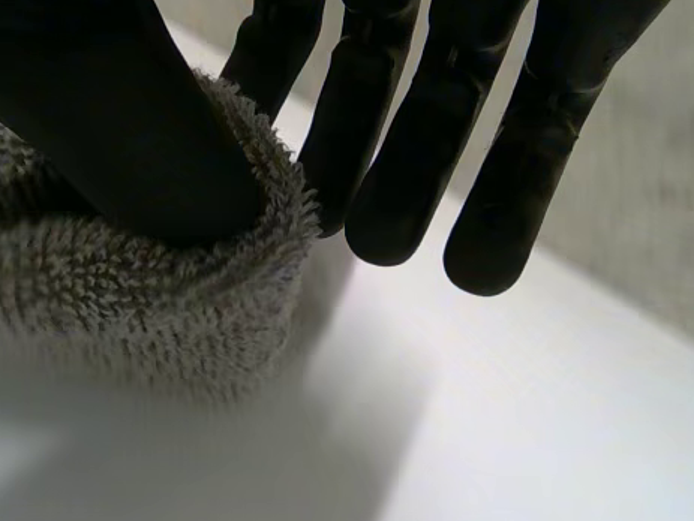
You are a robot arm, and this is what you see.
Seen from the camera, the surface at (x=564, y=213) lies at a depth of 61 centimeters.
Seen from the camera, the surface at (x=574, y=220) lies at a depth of 61 centimeters.
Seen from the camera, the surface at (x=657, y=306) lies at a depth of 60 centimeters.
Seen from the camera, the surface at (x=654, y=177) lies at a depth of 58 centimeters.
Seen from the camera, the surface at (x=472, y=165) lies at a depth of 62 centimeters.
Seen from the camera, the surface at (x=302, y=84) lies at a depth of 66 centimeters.
